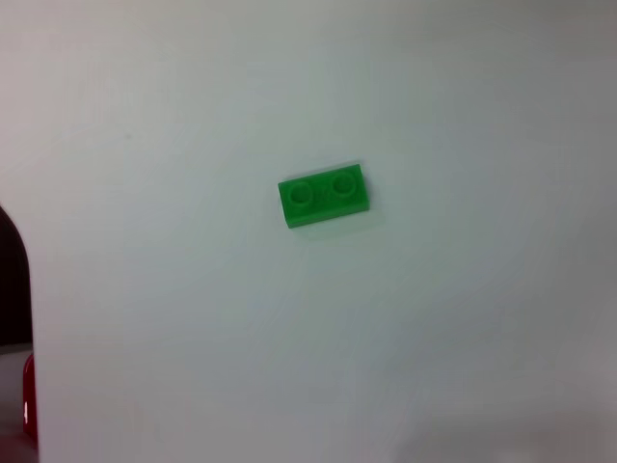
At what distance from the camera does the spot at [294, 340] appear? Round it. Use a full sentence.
In this image, the depth of the spot at [294, 340] is roughly 0.20 m.

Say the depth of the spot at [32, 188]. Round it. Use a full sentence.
The camera sees the spot at [32, 188] at a depth of 0.23 m.

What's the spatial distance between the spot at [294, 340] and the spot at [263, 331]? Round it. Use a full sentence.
Taking depth into account, the spot at [294, 340] and the spot at [263, 331] are 0.01 m apart.

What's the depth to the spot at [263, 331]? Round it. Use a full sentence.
The camera sees the spot at [263, 331] at a depth of 0.21 m.

